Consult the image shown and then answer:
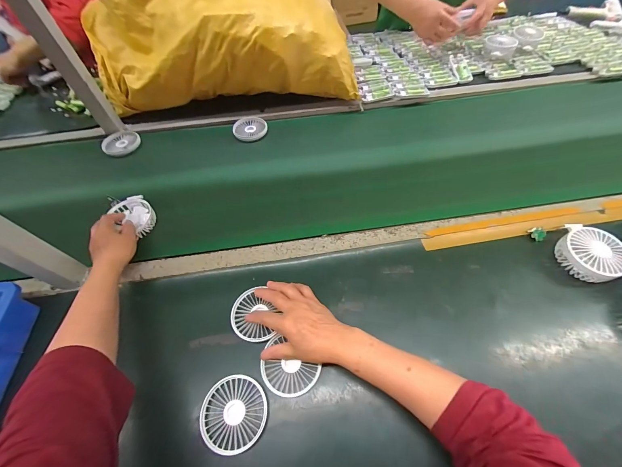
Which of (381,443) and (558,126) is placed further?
(558,126)

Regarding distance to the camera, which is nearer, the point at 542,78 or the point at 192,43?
the point at 192,43

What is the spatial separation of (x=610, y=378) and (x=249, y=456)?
0.496 metres

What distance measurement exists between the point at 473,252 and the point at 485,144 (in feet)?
1.035

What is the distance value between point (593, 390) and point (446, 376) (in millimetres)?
226

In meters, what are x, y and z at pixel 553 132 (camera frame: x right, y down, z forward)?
(0.568, -0.236, 0.634)

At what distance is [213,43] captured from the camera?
0.620 metres

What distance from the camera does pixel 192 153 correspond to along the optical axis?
25.32 inches

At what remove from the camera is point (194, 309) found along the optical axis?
0.460m

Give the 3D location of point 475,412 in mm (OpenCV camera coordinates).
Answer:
(181, 196, 297)

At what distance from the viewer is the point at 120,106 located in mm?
693

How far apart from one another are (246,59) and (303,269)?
0.525 meters

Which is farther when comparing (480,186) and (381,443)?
(480,186)

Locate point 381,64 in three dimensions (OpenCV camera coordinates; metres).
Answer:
(0.216, -0.516, 0.825)

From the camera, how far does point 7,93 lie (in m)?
0.857

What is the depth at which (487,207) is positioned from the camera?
2.114 ft

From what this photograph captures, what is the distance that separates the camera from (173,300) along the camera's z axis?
445mm

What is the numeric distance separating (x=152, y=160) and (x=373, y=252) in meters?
0.576

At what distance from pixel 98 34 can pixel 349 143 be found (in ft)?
2.328

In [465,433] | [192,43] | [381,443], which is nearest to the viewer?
[465,433]

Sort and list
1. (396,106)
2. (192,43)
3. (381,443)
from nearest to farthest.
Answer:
(381,443), (192,43), (396,106)

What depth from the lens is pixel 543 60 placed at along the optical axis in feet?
2.565

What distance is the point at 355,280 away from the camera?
469 millimetres
